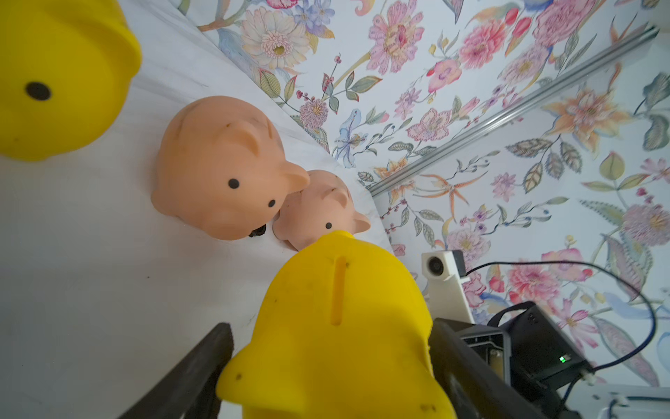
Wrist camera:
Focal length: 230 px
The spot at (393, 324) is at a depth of 3.6 inches.
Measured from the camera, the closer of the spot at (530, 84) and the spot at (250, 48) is the spot at (250, 48).
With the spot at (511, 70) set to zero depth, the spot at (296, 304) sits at -23.5 inches.
